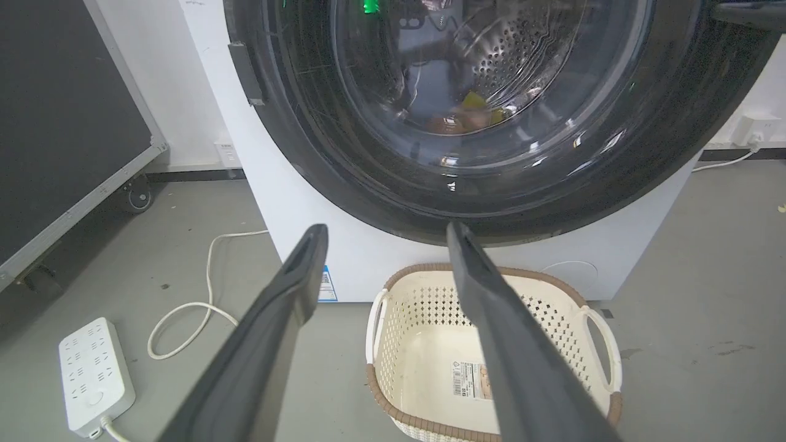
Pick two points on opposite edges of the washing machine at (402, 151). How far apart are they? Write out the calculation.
Physical size ≈ 53.9 cm
Edges: (237, 151), (699, 151)
Size in the image = 699 − 237 = 462 px
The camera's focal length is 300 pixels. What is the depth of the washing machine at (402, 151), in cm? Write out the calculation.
Distance from the camera = focal length × physical size ÷ size in the image = 300 × 53.9 ÷ 462 = 35.0 cm
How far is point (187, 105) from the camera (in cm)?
92.6
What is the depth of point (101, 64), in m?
0.773
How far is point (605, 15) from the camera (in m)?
0.297
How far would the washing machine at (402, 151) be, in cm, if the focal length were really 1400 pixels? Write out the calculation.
Distance from the camera = focal length × physical size ÷ size in the image = 1400 × 53.9 ÷ 462 = 163.3 cm
